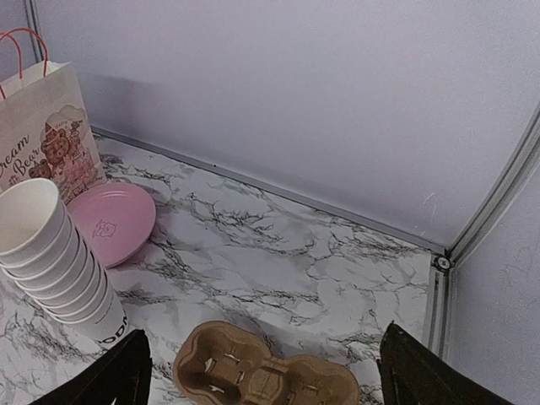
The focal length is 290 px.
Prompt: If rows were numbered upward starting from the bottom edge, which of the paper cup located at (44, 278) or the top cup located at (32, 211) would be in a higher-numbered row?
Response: The top cup

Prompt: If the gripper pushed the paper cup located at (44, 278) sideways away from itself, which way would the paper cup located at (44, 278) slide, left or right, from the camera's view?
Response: Left

